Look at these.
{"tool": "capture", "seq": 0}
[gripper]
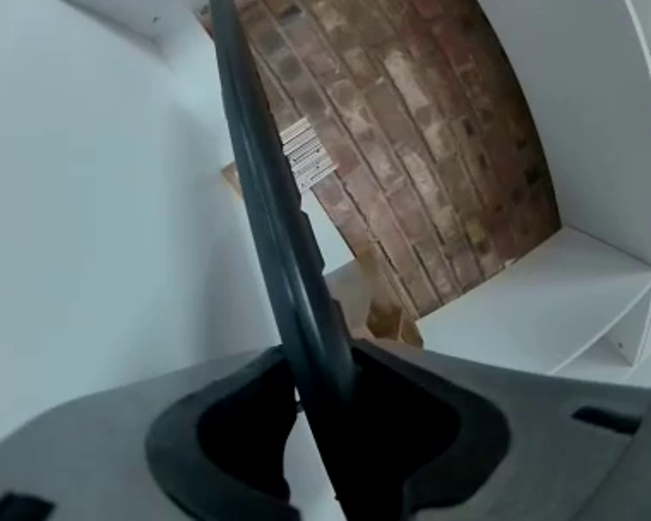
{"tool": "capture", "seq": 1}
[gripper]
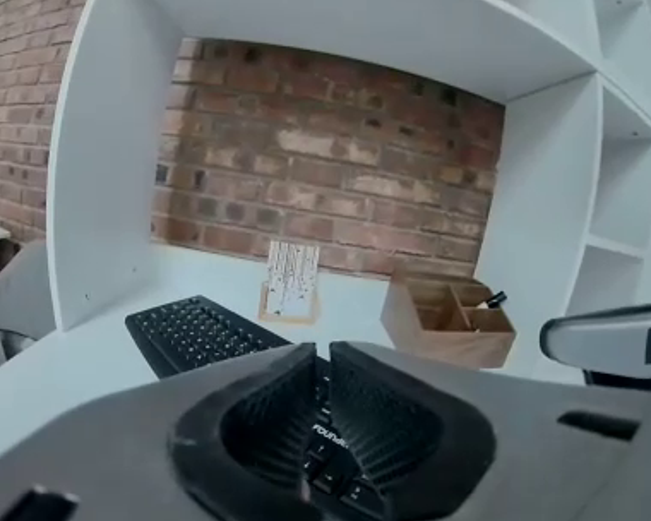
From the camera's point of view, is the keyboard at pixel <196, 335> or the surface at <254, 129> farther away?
the surface at <254, 129>
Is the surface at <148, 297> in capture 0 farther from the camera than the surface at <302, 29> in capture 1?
no
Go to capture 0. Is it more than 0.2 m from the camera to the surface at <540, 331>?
yes
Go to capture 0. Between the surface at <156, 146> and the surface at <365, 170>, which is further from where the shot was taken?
the surface at <365, 170>
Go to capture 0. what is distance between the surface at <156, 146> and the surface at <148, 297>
0.168 m
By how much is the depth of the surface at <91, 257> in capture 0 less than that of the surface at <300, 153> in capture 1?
0.379 m
